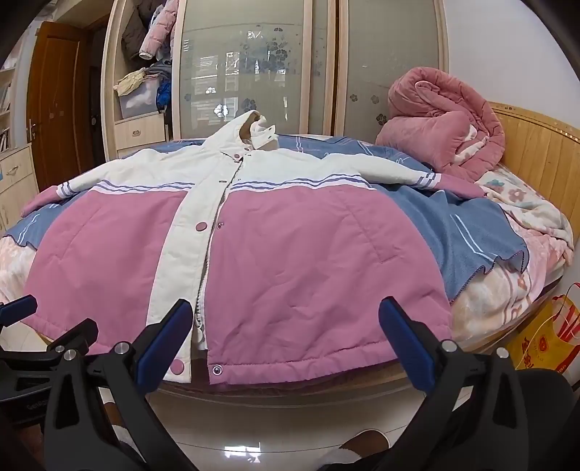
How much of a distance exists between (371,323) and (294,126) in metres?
1.268

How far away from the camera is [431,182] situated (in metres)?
0.422

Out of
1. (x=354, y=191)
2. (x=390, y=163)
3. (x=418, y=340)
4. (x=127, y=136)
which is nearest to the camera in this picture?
(x=418, y=340)

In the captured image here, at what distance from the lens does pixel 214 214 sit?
0.281 m

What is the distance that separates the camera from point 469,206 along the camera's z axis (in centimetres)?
37.8

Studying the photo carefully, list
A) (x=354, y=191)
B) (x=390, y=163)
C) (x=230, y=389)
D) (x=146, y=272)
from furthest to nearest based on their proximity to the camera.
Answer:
(x=390, y=163) > (x=354, y=191) > (x=146, y=272) > (x=230, y=389)

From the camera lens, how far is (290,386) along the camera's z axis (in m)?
0.180

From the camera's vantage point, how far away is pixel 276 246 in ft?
0.783

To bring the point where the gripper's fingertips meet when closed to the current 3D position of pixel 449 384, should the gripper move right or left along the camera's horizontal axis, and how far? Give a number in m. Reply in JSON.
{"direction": "right", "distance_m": 0.050}

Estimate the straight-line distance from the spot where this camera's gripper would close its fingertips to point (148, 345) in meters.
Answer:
0.083

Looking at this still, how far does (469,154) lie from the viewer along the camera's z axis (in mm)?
644

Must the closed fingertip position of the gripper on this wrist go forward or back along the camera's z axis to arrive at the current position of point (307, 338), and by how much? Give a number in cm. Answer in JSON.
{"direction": "forward", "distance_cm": 5.6}

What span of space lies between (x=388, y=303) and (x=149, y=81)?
1676 millimetres

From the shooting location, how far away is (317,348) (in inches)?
7.10

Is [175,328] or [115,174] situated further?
[115,174]

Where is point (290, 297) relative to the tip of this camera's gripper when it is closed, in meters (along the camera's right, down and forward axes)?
(0.003, 0.021, 0.076)

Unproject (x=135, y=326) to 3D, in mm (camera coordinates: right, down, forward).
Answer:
(-149, 89, 171)

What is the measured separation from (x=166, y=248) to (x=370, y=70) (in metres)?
1.481

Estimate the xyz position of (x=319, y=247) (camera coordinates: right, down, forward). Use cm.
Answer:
(3.5, 1.1, 23.7)

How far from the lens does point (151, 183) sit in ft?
1.147

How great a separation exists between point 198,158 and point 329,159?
32.5 centimetres

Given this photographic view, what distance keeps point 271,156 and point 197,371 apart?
49.3 cm

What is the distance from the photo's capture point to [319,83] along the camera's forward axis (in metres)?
1.104

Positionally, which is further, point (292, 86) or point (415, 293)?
point (292, 86)

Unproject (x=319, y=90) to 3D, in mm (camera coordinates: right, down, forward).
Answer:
(201, -884, 1129)

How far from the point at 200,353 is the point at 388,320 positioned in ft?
0.559

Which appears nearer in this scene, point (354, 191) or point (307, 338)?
point (307, 338)
